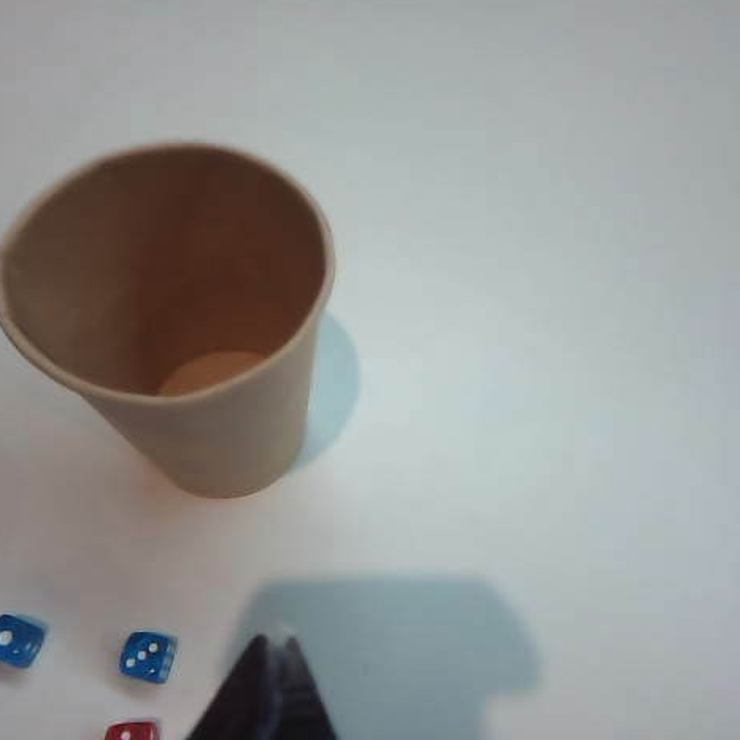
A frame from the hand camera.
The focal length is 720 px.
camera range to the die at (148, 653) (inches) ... 8
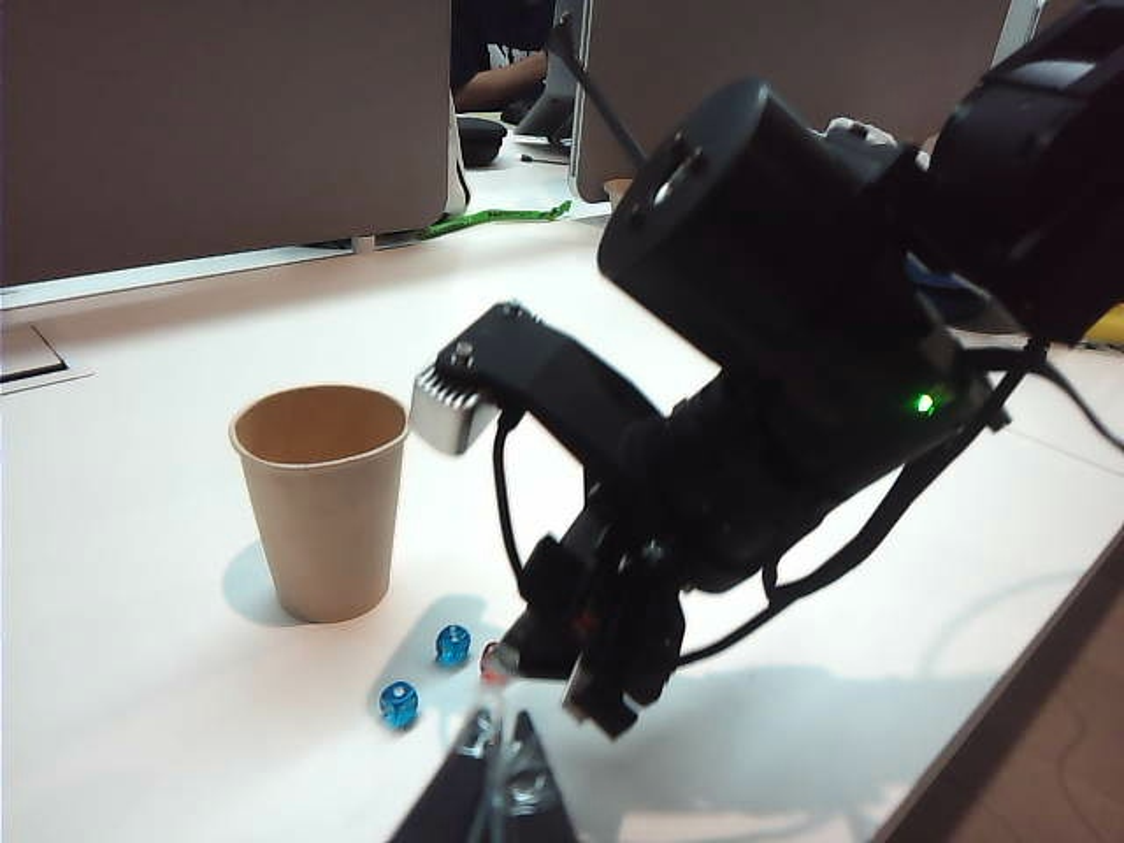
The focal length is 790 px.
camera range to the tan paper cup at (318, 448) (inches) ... 15
